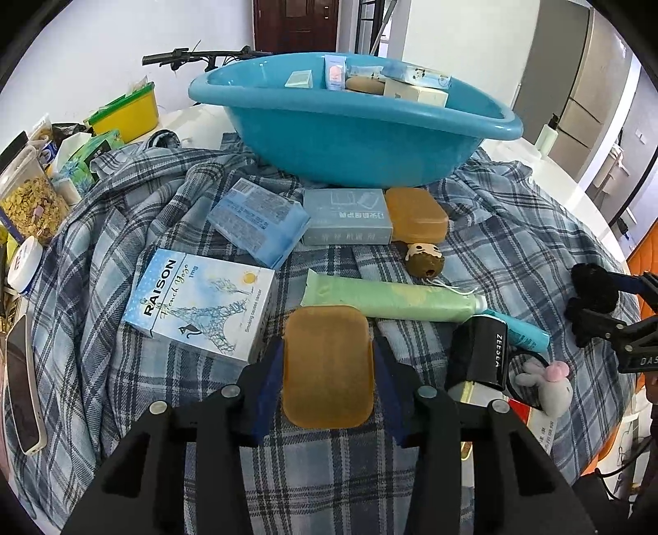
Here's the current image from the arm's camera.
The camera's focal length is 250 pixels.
Distance between the blue basin at (350, 124) and the teal tube at (518, 329) please
Use centimeters.
17 cm
Could you tell me whether the blue tissue pack would fit into a gap 7.8 cm wide? Return a boolean.
True
Of the blue tissue pack and the RAISON box at (202, 303), which is a longer way from the camera?
The blue tissue pack
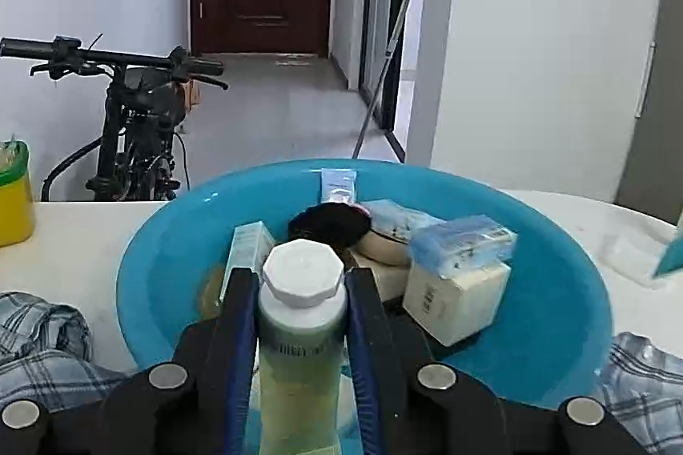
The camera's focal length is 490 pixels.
Distance between the blue basin at (558, 344) and the white cap at (303, 271) please
Use centimeters.
28 cm
Of the white cap and the blue basin, which is a longer way from the camera?
The blue basin
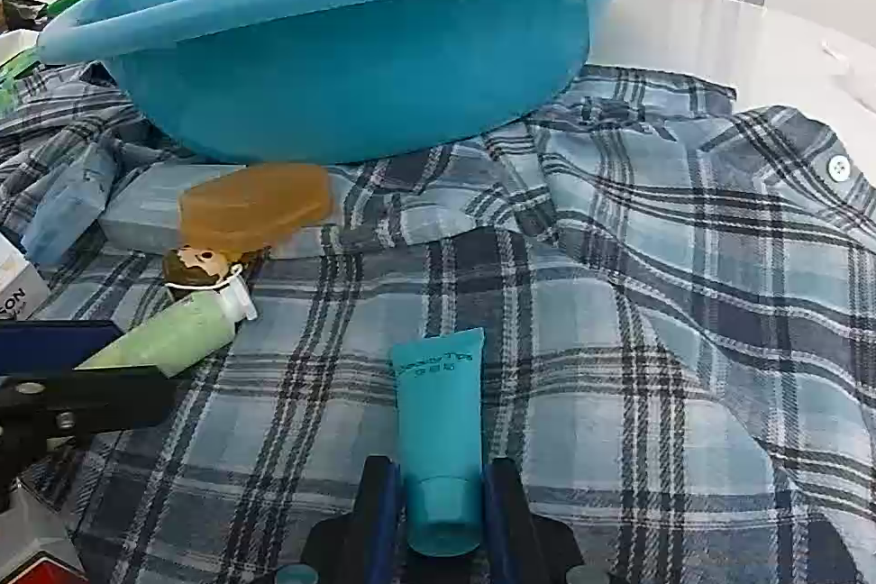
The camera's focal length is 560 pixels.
Distance between the plaid shirt at (752, 360) and the teal tube at (442, 442) please
Use centimeters.
10 cm
Of the teal tube and the white table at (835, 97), which is a longer way from the camera?
The white table
